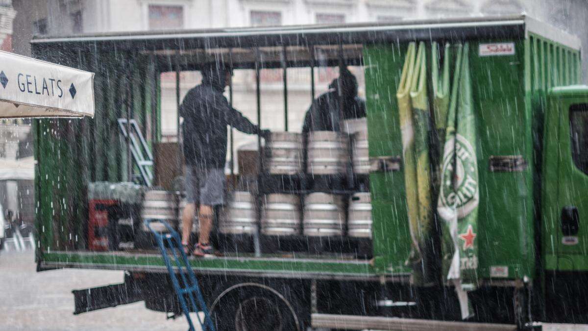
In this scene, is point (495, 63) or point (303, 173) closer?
point (495, 63)

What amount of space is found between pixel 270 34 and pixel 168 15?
2791cm

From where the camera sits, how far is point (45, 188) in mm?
7352

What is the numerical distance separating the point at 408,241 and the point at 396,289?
1.70ft

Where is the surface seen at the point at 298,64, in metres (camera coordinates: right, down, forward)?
(0.05, -1.20, 8.82)

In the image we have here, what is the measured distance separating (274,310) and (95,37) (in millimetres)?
3070

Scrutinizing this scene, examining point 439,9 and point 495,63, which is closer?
point 495,63

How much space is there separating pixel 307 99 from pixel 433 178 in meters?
26.4

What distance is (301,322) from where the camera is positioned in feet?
21.9

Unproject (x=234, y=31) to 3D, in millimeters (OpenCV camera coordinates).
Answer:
(-532, -1195, 6617)

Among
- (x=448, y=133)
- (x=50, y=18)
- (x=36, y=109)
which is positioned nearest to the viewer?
(x=448, y=133)

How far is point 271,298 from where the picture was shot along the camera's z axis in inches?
268

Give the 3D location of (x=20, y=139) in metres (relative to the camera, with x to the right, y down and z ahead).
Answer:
(-11.15, -1.06, 30.23)

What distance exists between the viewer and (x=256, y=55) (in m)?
8.60

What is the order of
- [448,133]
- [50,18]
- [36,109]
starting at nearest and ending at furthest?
[448,133] < [36,109] < [50,18]

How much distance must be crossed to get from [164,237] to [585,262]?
3.59 m

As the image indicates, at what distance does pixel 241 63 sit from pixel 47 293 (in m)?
5.98

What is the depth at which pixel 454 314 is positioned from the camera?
6238 mm

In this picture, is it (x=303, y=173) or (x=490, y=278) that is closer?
(x=490, y=278)

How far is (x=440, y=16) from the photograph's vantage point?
3697cm

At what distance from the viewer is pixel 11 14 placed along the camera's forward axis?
29344 mm

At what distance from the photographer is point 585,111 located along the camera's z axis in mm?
6086

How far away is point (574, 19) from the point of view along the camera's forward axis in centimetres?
3453
